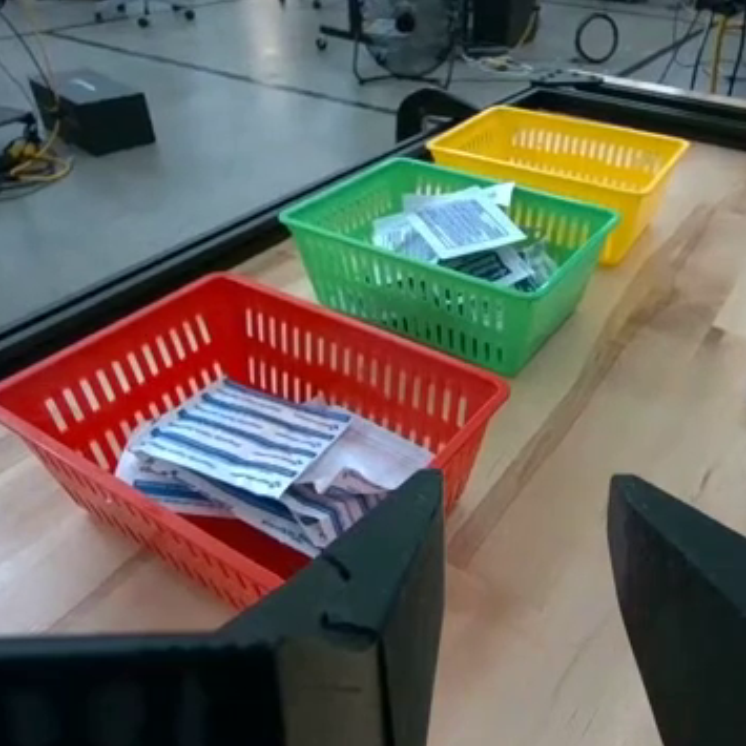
[INFO] the green basket at 486,322 distance from fingertips: 0.221 m
[INFO] the red basket at 228,326 distance from fingertips: 0.234 m
